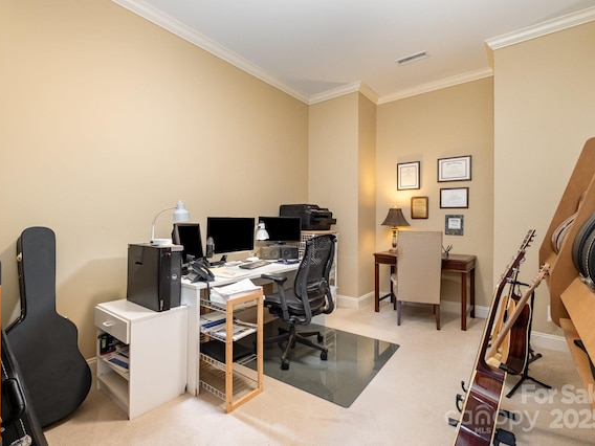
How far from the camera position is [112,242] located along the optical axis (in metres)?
2.33

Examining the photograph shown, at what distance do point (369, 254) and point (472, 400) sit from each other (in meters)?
3.03

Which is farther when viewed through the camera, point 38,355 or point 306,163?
point 306,163

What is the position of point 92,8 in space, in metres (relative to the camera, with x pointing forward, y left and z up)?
(2.20, 1.53, 1.60)

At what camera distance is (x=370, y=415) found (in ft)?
6.11

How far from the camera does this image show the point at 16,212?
74.4 inches

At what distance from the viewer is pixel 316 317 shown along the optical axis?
138 inches

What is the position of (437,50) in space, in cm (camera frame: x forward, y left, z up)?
(322, -151, 186)

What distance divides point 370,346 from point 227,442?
1.66 meters

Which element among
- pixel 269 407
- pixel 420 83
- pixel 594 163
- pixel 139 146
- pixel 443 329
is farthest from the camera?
pixel 420 83

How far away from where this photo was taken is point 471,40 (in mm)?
3034

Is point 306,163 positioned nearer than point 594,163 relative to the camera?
No

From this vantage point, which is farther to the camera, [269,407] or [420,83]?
[420,83]

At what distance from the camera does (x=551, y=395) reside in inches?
81.0

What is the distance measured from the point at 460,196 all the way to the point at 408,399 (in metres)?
2.75

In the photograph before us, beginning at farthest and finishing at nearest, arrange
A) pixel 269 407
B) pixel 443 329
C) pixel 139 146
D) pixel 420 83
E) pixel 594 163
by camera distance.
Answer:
1. pixel 420 83
2. pixel 443 329
3. pixel 139 146
4. pixel 269 407
5. pixel 594 163

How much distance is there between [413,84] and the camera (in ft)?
13.2

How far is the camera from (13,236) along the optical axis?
1.88m

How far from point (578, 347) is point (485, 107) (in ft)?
11.5

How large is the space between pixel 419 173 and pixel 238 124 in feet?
8.27

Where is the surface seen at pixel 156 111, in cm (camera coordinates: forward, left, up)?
(259, 124, 98)

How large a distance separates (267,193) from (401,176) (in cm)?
196

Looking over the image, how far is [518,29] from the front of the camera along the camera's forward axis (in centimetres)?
286
